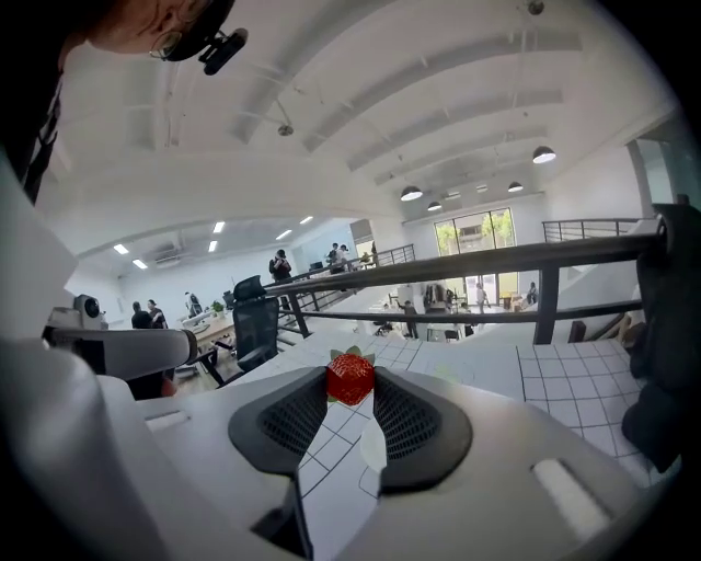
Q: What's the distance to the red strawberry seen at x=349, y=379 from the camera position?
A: approx. 93 millimetres
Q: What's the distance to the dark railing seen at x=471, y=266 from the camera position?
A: approx. 454 millimetres
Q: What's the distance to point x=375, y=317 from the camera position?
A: approx. 797 millimetres
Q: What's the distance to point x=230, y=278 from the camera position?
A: approx. 5904 millimetres
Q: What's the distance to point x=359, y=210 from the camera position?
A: approx. 4483 millimetres
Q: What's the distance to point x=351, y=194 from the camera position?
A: approx. 4233 millimetres
